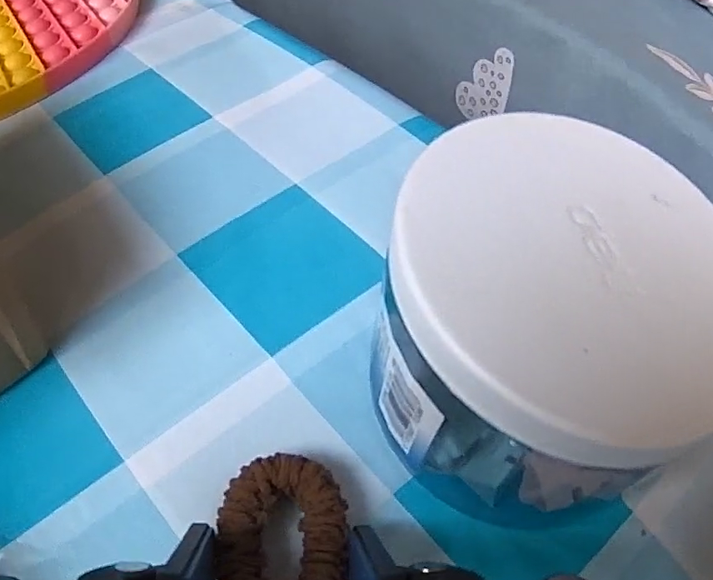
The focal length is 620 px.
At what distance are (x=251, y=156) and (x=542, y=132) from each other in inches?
5.05

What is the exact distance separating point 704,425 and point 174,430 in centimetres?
14.5

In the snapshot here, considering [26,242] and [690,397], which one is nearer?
[690,397]

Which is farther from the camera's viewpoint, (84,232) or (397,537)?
(84,232)

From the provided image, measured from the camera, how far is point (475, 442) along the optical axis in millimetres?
139

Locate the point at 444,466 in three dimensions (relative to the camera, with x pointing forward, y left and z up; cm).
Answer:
(16.3, -2.5, -4.7)

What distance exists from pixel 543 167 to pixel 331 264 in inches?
3.53

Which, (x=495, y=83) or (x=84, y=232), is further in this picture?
(x=495, y=83)

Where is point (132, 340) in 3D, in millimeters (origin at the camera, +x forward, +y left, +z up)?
(195, 74, -15)

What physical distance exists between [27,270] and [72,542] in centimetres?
10.7

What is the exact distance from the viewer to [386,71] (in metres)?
0.756

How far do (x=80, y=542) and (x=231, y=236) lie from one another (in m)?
0.119

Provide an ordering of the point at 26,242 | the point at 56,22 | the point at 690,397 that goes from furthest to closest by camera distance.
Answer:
1. the point at 56,22
2. the point at 26,242
3. the point at 690,397

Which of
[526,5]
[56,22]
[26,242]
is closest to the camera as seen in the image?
[26,242]

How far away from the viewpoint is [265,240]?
0.223 m

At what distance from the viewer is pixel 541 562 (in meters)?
0.163

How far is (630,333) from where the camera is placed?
0.417ft

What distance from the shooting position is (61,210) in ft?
0.746

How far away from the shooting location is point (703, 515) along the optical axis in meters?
0.174

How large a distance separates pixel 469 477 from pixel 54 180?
0.657 ft

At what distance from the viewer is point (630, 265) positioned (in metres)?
0.138

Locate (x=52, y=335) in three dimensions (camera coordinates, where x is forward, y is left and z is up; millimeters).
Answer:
(194, 103, -13)

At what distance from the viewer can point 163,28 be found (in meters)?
0.308
